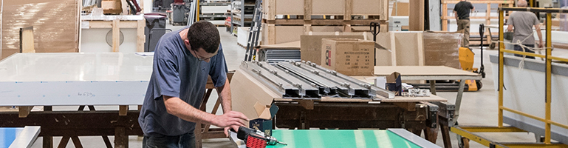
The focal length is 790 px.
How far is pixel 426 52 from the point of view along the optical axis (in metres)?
10.7

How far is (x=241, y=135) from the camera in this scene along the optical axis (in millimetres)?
3476

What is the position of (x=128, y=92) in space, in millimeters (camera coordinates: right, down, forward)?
(-901, 105, 4545)

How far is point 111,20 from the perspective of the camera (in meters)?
10.8

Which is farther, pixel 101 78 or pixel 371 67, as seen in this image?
pixel 371 67

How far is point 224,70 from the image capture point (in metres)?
4.16

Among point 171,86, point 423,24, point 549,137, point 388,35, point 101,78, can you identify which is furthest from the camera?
point 423,24

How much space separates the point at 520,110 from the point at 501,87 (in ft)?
1.03

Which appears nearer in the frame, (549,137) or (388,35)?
(549,137)

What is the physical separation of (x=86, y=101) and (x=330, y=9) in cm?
655

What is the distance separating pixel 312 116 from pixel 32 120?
178 cm

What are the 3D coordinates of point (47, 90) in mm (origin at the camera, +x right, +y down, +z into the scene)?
(-1348, 95, 4450)

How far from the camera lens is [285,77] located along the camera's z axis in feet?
19.4

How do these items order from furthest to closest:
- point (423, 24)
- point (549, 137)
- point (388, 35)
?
1. point (423, 24)
2. point (388, 35)
3. point (549, 137)

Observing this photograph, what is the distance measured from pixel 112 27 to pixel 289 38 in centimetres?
247

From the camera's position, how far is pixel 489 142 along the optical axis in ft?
22.0

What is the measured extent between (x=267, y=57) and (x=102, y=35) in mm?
2477

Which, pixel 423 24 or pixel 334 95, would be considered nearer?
pixel 334 95

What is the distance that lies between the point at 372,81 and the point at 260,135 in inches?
143

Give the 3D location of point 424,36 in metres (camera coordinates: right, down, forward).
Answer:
(1.88, -0.50, 10.68)

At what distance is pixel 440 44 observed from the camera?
10.7 metres

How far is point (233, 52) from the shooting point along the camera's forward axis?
17.9 meters

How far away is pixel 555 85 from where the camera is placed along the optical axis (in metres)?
6.59
